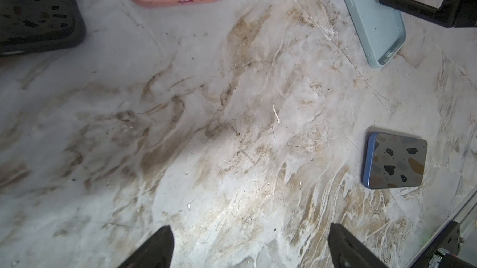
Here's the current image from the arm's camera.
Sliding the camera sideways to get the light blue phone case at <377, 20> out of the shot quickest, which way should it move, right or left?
left
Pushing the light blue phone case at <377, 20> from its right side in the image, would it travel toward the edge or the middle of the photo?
the middle
